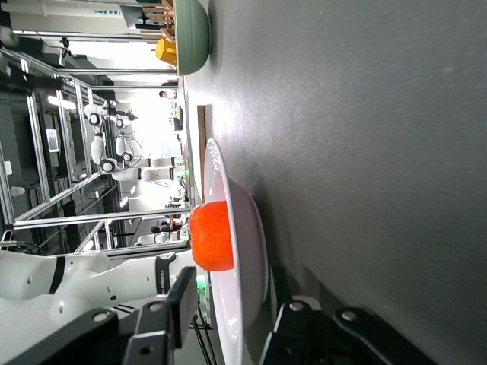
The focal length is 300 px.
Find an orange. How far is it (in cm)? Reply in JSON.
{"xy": [211, 236], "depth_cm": 21.6}
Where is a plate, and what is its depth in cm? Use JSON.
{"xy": [243, 229], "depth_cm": 20.7}
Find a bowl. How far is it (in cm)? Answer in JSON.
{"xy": [192, 34], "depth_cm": 45.2}
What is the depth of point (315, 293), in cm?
15.7
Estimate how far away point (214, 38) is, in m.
0.445
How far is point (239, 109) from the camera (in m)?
0.310
